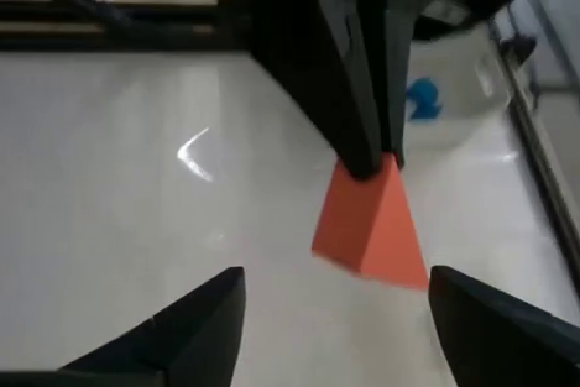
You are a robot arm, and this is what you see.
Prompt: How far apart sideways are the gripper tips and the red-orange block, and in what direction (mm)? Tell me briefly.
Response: Roughly 8 mm to the right.

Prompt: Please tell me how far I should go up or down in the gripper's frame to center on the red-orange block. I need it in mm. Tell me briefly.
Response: It's 4 mm up.

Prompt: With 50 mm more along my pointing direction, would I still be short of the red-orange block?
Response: No

